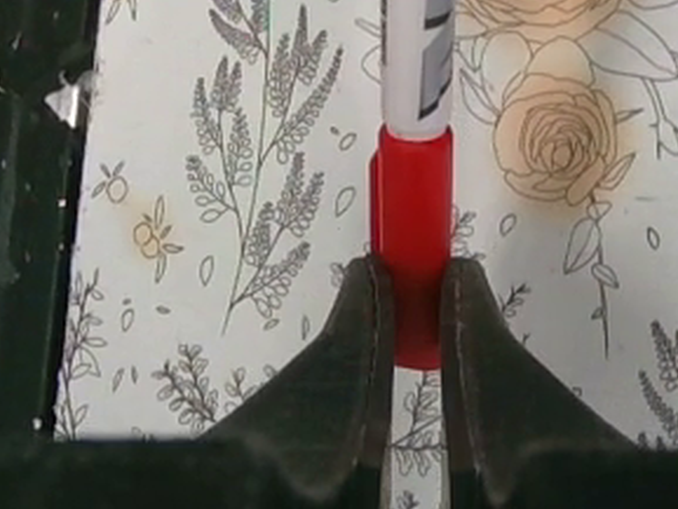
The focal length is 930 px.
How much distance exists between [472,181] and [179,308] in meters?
0.075

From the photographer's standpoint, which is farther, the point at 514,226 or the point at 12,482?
the point at 514,226

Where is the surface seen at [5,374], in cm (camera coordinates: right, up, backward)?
(-8.1, -2.9, -23.9)

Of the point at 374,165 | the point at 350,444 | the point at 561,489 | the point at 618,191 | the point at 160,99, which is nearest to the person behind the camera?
the point at 561,489

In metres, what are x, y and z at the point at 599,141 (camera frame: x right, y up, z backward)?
(0.054, 0.023, -0.185)

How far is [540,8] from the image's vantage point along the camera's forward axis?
0.619ft

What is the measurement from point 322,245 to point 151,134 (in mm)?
51

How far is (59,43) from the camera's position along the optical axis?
23.4 cm

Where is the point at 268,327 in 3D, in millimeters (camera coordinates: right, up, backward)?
(-15, -16, -212)

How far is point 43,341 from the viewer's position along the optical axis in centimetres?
23.6

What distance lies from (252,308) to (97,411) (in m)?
0.047

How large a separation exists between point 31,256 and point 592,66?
0.144 meters

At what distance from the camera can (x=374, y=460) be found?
3.06 inches

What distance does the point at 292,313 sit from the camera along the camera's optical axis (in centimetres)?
20.9

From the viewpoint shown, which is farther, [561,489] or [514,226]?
[514,226]

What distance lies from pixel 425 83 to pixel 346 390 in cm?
4.7

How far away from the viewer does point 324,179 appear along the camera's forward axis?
206 mm

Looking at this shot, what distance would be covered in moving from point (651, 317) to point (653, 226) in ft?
0.060

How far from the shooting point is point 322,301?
0.207 meters

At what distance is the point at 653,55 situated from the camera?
18.1cm

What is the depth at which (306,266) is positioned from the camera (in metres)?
0.208

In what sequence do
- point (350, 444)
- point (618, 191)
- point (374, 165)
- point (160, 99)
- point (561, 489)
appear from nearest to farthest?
point (561, 489) → point (350, 444) → point (374, 165) → point (618, 191) → point (160, 99)

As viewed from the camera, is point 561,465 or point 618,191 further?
point 618,191
